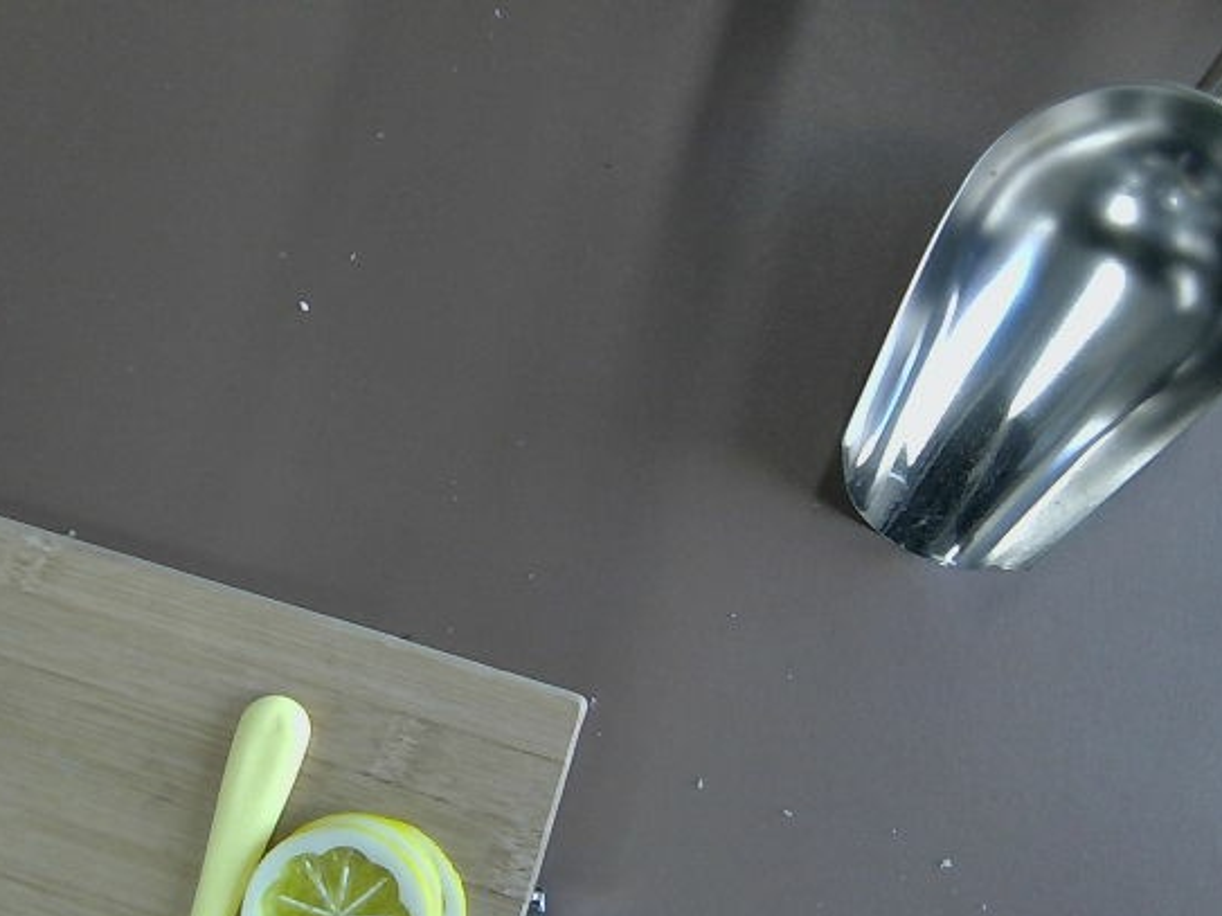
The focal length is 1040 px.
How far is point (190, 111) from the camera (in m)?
0.36
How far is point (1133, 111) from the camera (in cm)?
29.5
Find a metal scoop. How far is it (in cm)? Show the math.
Location: (1097, 286)
Opposite edges: (978, 163), (1212, 397)
Size in pixels = √((1212 − 978)² + (397 − 163)²) = 331 px
Physical size ≈ 9.5 cm
Depth = focal length × physical size ÷ size in pixels = 1040 × 9.5 ÷ 331 = 29.8 cm
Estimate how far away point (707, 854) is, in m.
0.34
